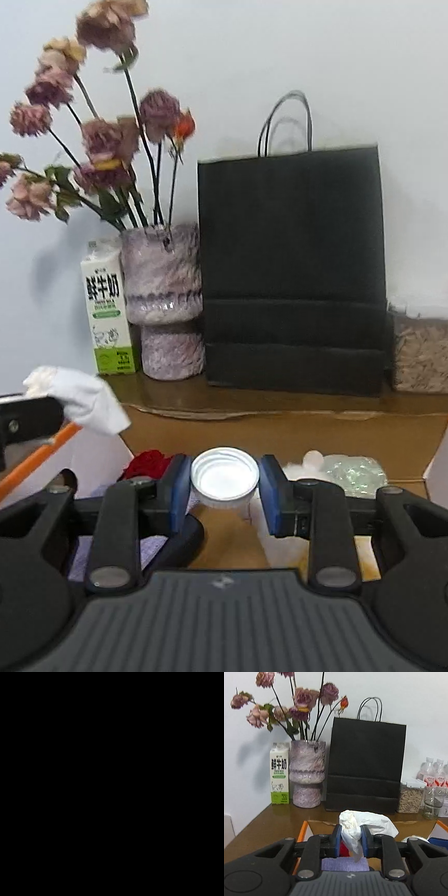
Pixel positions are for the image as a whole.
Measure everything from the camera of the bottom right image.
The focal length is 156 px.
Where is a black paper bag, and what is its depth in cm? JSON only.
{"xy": [365, 767], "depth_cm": 52.4}
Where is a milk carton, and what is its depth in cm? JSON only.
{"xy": [279, 777], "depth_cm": 53.4}
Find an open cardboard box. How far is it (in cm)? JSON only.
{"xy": [303, 829], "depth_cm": 27.8}
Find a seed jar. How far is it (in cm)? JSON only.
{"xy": [410, 797], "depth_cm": 55.8}
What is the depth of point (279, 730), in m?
0.580
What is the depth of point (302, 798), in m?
0.544
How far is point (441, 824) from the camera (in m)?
0.344
